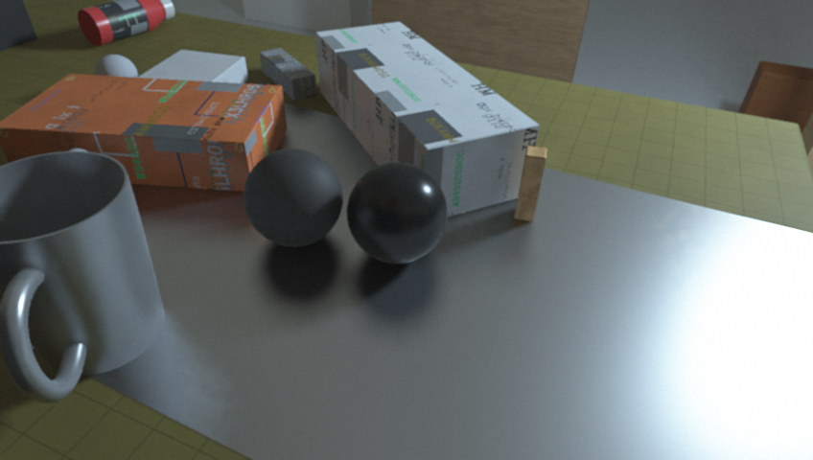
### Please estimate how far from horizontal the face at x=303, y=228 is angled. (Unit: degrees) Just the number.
86

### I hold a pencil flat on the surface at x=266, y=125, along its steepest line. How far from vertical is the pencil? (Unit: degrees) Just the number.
0

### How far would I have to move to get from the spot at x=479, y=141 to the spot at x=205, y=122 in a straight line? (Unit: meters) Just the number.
0.22

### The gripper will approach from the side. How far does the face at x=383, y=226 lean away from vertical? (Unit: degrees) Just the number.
20

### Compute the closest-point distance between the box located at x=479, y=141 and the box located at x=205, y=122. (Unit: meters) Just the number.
0.05

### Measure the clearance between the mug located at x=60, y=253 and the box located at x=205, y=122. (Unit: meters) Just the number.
0.11

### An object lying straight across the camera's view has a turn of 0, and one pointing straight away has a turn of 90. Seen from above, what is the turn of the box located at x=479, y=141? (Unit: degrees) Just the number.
65

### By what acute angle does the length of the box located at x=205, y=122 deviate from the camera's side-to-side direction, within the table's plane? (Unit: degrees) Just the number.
5

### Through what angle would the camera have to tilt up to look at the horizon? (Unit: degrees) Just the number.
38

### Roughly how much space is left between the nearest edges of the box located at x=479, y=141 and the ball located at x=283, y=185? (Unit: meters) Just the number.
0.06

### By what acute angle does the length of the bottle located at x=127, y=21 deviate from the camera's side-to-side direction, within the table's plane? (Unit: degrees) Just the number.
56

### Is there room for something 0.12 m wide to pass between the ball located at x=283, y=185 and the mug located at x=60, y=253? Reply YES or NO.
NO

